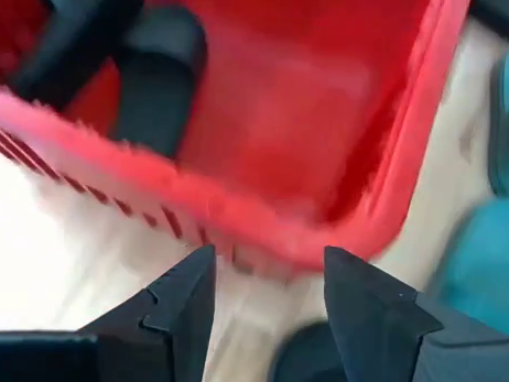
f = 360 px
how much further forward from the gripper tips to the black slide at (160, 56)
about 35.6 centimeters
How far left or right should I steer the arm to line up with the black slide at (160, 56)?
10.9 centimeters to the left
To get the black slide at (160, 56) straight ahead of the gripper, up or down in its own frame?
up
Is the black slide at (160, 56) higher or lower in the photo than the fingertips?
higher
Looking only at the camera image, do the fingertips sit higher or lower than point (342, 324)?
higher
